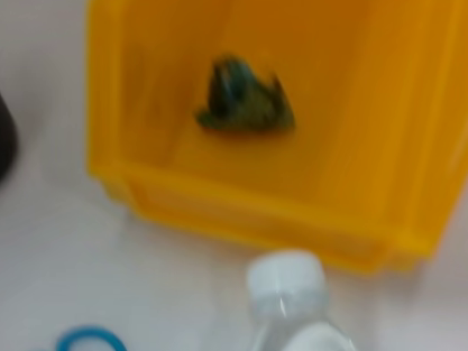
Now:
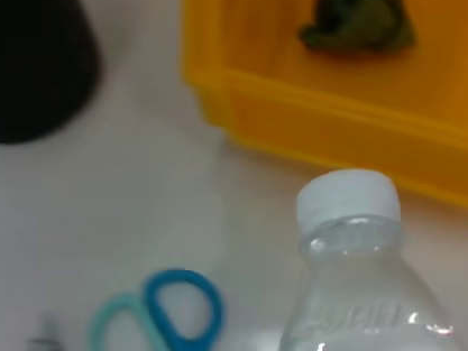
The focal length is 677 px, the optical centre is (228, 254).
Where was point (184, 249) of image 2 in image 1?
[94, 310]
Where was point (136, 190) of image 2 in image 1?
[49, 256]
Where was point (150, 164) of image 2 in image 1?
[63, 232]
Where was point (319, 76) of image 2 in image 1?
[211, 154]
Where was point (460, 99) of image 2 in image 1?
[330, 174]
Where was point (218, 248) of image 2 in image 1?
[124, 308]
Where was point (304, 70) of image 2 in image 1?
[199, 148]
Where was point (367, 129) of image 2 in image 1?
[244, 211]
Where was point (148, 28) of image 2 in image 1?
[60, 108]
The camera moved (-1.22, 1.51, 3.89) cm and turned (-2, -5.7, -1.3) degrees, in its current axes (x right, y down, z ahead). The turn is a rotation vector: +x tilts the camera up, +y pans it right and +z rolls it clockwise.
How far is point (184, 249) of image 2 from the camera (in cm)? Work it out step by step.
In image 1: (94, 310)
Lens distortion: small
Without the rotation = (94, 310) rotated by (2, 5.7, 1.3) degrees = (162, 283)
Parallax in y = 283 - 249 = 34 px
Pixels from centre = 283 - 254 = 29 px
Depth = (focal length * move down - pixels from centre * move ahead) / parallax = (677 * 1.51 - 29 * 3.89) / 34 = (1022.27 - 112.81) / 34 = 909.46 / 34 = 26.7 cm
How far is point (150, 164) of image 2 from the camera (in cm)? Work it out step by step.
In image 1: (63, 232)
Lens distortion: small
Without the rotation = (63, 232) rotated by (2, 5.7, 1.3) degrees = (133, 206)
Parallax in y = 206 - 164 = 42 px
Pixels from centre = 206 - 254 = -48 px
Depth = (focal length * move down - pixels from centre * move ahead) / parallax = (677 * 1.51 - (-48) * 3.89) / 42 = (1022.27 - (-186.72)) / 42 = 1208.99 / 42 = 28.8 cm
